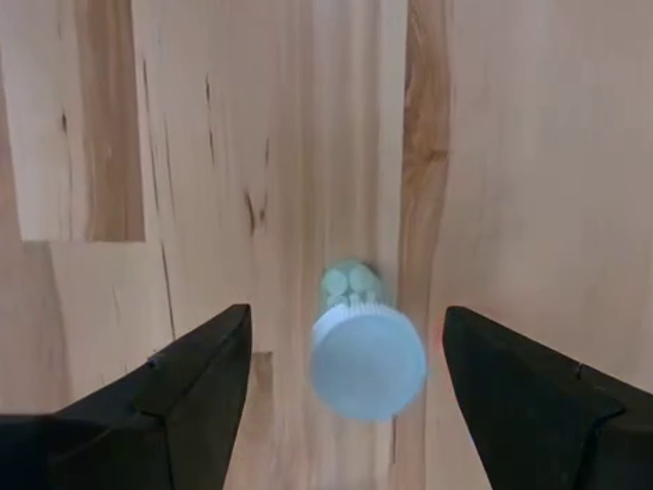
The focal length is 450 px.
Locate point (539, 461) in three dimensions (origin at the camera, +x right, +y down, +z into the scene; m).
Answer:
(0.033, 0.034, 0.070)

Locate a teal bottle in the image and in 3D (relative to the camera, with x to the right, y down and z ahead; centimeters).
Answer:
[367,345], at (0.9, 2.3, 10.4)

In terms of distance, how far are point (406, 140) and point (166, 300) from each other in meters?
0.097

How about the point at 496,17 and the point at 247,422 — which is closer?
the point at 496,17

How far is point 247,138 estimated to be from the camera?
14.6 centimetres

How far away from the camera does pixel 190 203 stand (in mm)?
149

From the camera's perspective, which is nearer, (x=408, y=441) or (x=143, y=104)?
(x=143, y=104)

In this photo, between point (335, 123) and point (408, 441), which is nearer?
point (335, 123)

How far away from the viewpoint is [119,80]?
14.1cm

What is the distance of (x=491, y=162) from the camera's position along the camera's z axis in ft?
0.493

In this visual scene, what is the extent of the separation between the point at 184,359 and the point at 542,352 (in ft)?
0.201

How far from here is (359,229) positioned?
0.152m

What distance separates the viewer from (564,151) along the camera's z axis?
5.92 inches

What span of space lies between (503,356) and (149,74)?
0.129m

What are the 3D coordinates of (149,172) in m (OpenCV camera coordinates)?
(-0.058, -0.024, 0.146)

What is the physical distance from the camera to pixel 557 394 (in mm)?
66

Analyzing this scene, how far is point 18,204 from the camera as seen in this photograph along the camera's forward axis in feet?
0.480

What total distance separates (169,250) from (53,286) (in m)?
0.042
